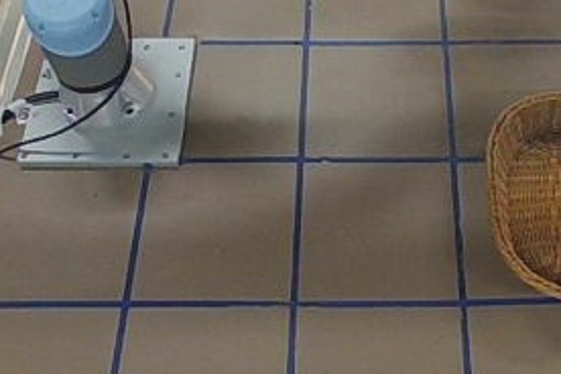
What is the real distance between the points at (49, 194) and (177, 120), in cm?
22.4
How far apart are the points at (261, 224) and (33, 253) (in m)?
0.334
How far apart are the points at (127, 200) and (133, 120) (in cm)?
13.5
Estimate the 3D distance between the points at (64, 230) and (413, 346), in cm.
54.7
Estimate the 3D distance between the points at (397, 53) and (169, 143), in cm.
40.8
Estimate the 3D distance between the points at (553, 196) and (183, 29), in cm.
69.3
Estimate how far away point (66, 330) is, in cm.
104.4
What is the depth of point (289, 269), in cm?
108.9
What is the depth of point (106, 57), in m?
1.087
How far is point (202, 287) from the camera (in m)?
1.076
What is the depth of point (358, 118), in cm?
121.9
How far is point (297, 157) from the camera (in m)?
1.183
